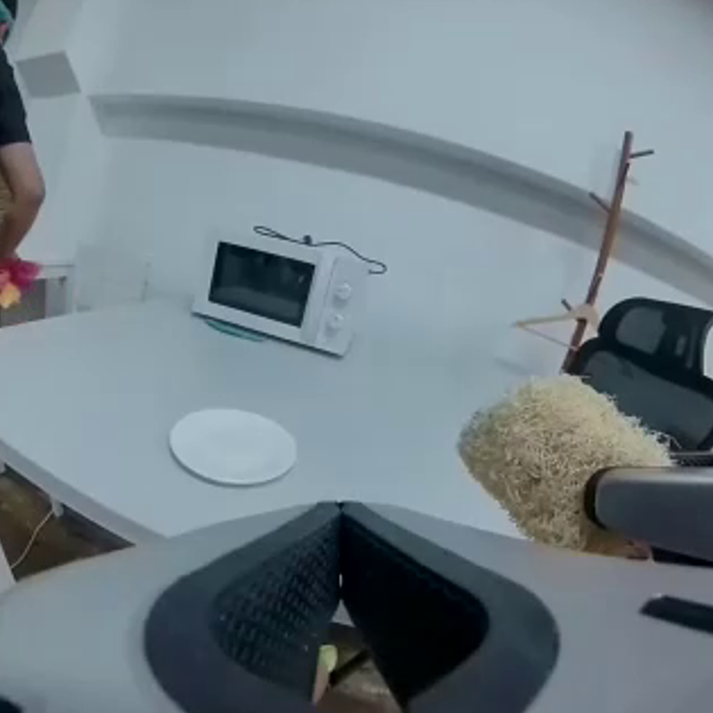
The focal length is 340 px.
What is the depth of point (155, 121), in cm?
124.7
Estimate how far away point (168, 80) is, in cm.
107.0
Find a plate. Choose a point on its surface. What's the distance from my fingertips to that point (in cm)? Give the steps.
Where the fingertips would meet: pixel (360, 496), depth ≈ 11.0 cm
Plate: pixel (227, 447), depth ≈ 38.0 cm
Ahead = object depth − fingertip depth = 38.0 − 11.0 = 27.0 cm
Right of the fingertips ≈ -13.6 cm
Down from the fingertips ≈ 7.3 cm
Distance = √(ahead² + right² + down²) = √(27.0² + (-13.6)² + 7.3²) = 31.1 cm
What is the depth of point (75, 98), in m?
1.081
